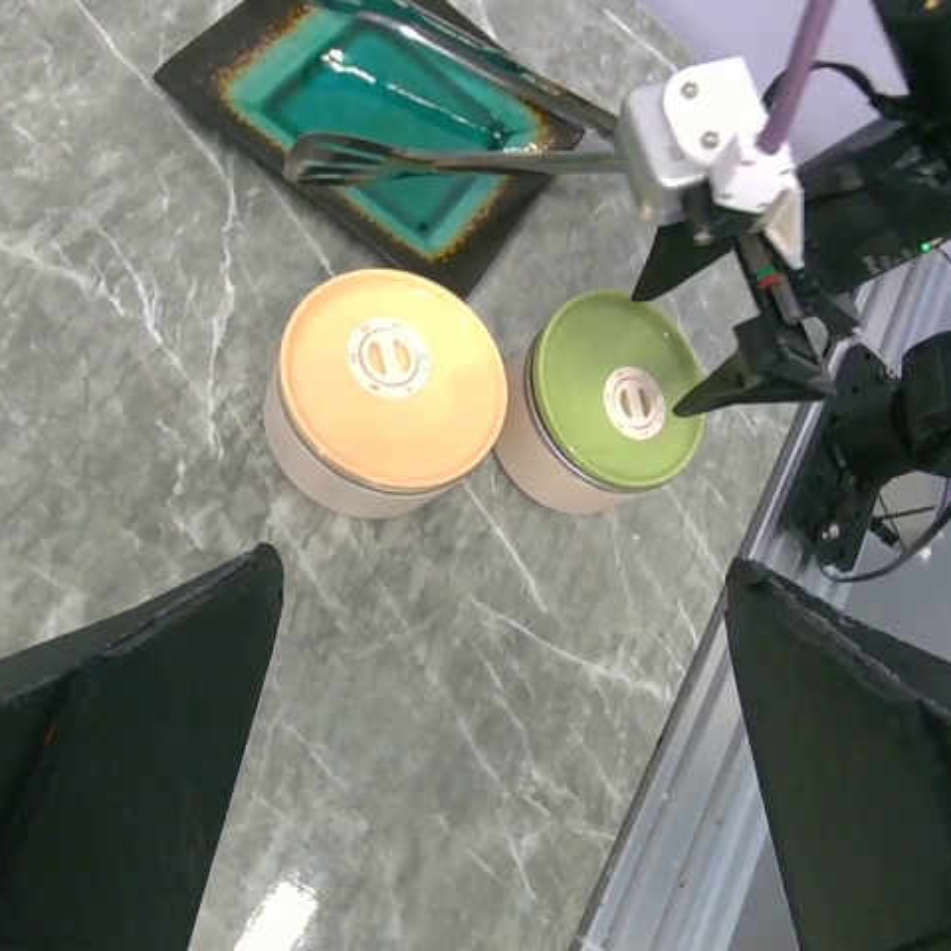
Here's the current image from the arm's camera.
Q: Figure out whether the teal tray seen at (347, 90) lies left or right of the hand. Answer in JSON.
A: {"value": "left"}
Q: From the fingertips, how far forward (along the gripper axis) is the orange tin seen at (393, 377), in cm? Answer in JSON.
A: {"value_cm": 20.1}
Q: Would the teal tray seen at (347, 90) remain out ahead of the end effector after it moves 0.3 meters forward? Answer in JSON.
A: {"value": true}
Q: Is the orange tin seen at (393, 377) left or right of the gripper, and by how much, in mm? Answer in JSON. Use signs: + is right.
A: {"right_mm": -65}
